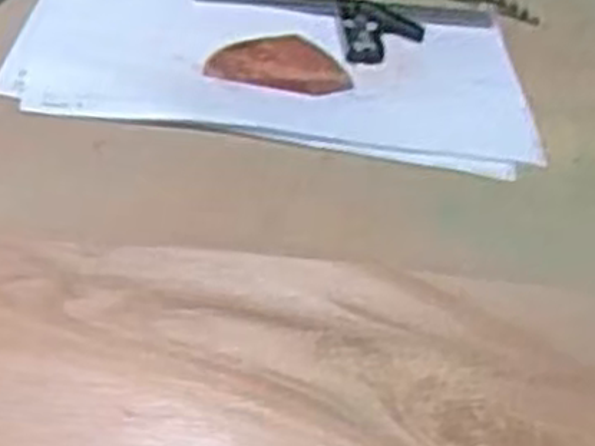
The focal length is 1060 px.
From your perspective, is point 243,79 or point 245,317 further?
point 243,79

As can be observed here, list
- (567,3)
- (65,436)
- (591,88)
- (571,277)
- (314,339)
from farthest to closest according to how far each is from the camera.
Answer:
(567,3)
(591,88)
(571,277)
(314,339)
(65,436)

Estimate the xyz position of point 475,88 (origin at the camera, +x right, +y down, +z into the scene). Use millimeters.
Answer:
(154, -117, 937)

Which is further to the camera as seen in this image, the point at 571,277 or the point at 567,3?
the point at 567,3

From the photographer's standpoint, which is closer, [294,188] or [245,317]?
[245,317]

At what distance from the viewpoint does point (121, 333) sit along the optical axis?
650 mm

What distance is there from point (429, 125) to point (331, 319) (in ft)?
0.84

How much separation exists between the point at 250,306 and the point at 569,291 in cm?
22.9

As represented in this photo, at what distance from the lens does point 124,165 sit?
79.5 cm

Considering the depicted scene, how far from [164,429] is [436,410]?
0.16 m

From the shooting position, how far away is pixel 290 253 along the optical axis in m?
0.74

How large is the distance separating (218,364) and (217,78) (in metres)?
0.32

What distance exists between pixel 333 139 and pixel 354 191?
7.2 centimetres

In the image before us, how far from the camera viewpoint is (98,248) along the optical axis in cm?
70.3

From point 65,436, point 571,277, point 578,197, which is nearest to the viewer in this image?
point 65,436

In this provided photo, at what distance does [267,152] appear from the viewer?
0.84 meters

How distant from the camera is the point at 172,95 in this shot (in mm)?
868

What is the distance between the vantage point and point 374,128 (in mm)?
874

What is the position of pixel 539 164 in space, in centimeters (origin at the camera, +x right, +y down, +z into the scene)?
(19.5, -4.8, 87.5)

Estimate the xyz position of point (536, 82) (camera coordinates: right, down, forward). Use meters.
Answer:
(0.210, -0.124, 0.954)

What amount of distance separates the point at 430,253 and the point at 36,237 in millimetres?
271

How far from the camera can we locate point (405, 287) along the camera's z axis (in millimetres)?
719

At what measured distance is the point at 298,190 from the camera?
0.80 meters
